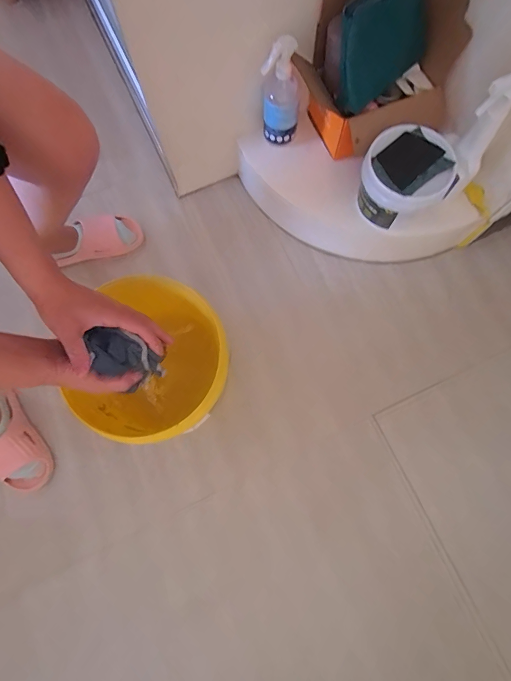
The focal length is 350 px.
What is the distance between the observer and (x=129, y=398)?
659 mm

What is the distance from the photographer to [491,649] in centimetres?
66.8

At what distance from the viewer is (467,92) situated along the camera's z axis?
0.708m

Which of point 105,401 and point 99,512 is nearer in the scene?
point 105,401

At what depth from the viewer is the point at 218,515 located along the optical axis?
0.737m

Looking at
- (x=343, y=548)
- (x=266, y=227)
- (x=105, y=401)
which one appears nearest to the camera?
(x=105, y=401)

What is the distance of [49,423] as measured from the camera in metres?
0.804

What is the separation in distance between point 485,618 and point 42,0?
196.7 centimetres

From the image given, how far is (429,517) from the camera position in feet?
2.355

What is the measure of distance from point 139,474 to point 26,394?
320 mm

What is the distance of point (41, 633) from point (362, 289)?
3.293ft

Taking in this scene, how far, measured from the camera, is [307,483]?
743 mm

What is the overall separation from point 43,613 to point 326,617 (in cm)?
57.3

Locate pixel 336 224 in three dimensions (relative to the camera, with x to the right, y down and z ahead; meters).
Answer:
(0.174, -0.250, 0.757)

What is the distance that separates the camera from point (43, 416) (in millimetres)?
804

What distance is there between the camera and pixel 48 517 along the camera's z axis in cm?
78.8

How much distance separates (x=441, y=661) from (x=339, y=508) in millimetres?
337

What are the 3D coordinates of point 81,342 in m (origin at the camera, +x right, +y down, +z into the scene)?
(-0.201, 0.002, 0.407)

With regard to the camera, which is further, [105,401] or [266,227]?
[266,227]

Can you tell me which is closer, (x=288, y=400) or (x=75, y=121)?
(x=75, y=121)

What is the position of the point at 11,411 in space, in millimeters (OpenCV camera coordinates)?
(-533, 155, 768)

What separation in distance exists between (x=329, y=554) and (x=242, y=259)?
0.684m

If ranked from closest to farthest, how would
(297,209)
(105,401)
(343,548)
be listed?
1. (105,401)
2. (343,548)
3. (297,209)
